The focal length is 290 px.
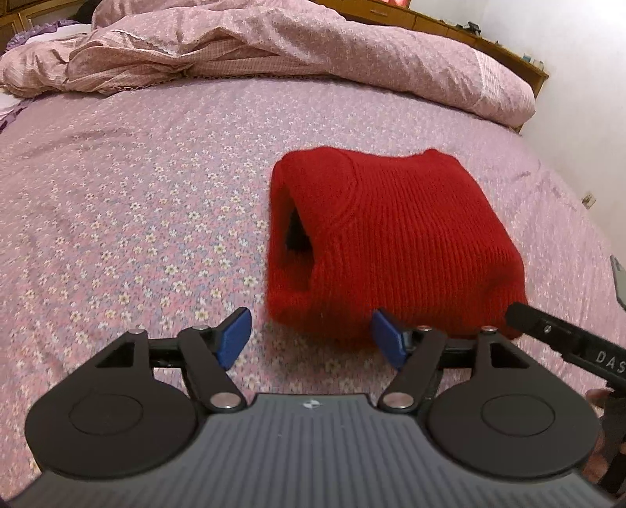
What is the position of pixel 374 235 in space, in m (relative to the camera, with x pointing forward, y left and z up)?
(0.193, -0.041, 0.007)

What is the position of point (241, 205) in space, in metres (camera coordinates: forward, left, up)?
(0.303, 0.076, 0.043)

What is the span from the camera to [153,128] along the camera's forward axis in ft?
1.27

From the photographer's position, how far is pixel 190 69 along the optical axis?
0.54 m

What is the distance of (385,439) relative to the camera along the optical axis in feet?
0.16

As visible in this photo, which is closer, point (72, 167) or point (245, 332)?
point (245, 332)

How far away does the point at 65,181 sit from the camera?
0.28m

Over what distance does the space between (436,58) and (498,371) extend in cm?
83.5

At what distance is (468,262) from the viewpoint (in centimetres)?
19.1

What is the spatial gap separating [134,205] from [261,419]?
0.973ft

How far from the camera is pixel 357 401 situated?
60 millimetres

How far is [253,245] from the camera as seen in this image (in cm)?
27.2

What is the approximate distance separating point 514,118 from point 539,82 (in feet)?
4.54

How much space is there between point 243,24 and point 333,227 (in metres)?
0.58

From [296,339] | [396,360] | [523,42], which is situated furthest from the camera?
[523,42]

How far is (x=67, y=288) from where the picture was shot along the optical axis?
0.630ft

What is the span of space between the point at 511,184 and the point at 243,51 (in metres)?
0.63

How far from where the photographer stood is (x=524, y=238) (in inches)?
14.00

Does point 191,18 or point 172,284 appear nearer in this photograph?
point 172,284

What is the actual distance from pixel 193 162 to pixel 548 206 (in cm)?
63.9

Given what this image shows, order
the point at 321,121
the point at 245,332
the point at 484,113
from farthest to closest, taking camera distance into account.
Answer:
the point at 484,113 → the point at 321,121 → the point at 245,332

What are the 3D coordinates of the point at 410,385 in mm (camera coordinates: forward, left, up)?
(66, -25, -36)

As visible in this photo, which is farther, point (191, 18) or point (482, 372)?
point (191, 18)
